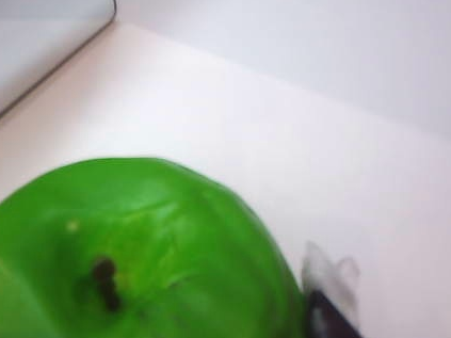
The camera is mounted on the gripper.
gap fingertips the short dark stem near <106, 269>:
1 cm
